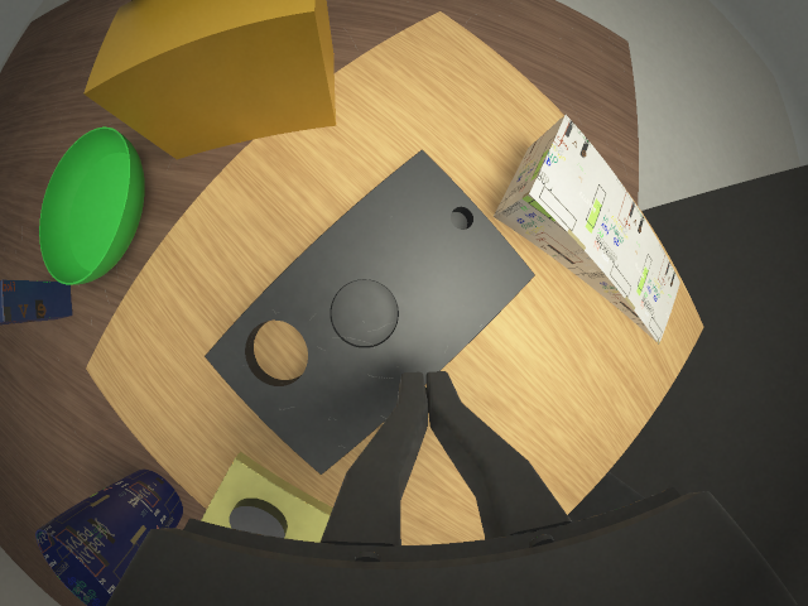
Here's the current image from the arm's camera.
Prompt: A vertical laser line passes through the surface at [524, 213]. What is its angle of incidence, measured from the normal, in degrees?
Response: 90

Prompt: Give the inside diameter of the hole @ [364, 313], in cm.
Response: 4

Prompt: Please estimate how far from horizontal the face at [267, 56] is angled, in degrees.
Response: 90

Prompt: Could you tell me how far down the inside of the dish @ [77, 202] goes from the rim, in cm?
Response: 3

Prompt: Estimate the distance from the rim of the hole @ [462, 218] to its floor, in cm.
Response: 1

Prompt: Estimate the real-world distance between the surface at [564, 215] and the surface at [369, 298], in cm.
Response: 11

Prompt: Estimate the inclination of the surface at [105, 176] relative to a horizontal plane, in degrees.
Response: 0

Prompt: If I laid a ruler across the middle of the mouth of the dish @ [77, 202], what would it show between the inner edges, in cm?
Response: 11

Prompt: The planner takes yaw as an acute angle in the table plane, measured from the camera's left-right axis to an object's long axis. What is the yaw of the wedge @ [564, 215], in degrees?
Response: 30

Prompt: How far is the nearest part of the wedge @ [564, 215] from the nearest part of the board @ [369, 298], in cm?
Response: 1

